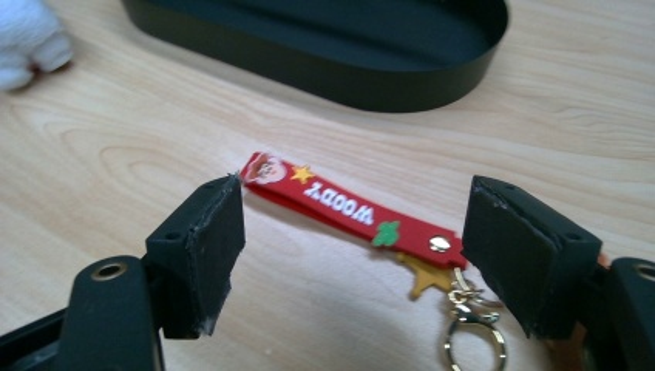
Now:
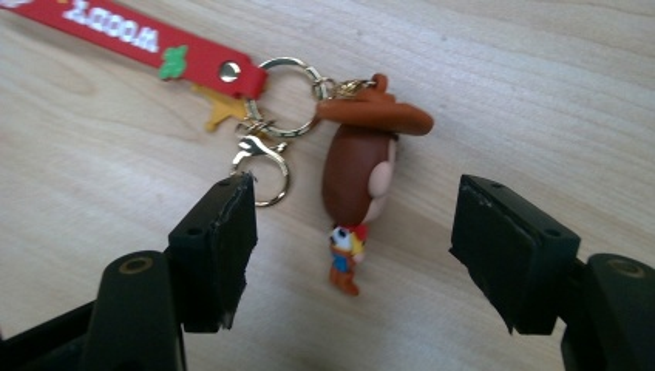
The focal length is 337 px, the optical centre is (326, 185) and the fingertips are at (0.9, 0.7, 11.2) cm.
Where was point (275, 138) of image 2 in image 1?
[486, 307]
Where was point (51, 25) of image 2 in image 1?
[292, 199]
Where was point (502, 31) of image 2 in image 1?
out of view
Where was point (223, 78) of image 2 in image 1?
[433, 248]
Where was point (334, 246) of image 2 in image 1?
out of view
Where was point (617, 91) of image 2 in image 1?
out of view
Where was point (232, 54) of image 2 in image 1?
[440, 231]
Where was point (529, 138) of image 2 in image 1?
out of view
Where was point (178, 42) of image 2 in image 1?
[391, 218]
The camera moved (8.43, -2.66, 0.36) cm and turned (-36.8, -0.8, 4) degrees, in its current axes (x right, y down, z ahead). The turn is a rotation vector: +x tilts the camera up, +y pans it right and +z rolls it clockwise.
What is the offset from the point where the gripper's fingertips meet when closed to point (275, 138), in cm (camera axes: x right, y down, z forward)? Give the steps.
Match in image 1: (486, 307)
Lens distortion: small
Corrected for the turn = (486, 307) rotated by (36.8, 0.8, -4) degrees = (491, 71)
Parallax in x = 491 - 275 = 216 px
Pixels from centre = 491 - 326 = 165 px
Depth = (focal length * move right - pixels from centre * move ahead) / parallax = (337 * 8.43 - 165 * 0.36) / 216 = (2840.91 - 59.4) / 216 = 2781.51 / 216 = 12.9 cm
Right of the camera = (x - centre x) * depth / focal length = (275 - 326) * 12.9 / 337 = -2.0 cm
Down from the camera = (y - centre y) * depth / focal length = (138 - 185) * 12.9 / 337 = -1.8 cm
From the fingertips = (right, down, depth) - fingertips = (-2.0, -1.8, 12.9) - (0.9, 0.7, 11.2) = (-2.9, -2.5, 1.7) cm
Between the fingers? no
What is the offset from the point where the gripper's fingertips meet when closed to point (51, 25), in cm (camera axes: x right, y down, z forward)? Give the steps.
Match in image 1: (292, 199)
Lens distortion: small
Corrected for the turn = (292, 199) rotated by (36.8, 0.8, -4) degrees = (283, -42)
Parallax in x = 283 - 51 = 232 px
Pixels from centre = 283 - 326 = -43 px
Depth = (focal length * move right - pixels from centre * move ahead) / parallax = (337 * 8.43 - (-43) * 0.36) / 232 = (2840.91 - (-15.48)) / 232 = 2856.39 / 232 = 12.3 cm
Right of the camera = (x - centre x) * depth / focal length = (51 - 326) * 12.3 / 337 = -10.0 cm
Down from the camera = (y - centre y) * depth / focal length = (25 - 185) * 12.3 / 337 = -5.8 cm
From the fingertips = (right, down, depth) - fingertips = (-10.0, -5.8, 12.3) - (0.9, 0.7, 11.2) = (-10.9, -6.5, 1.1) cm
Between the fingers? no
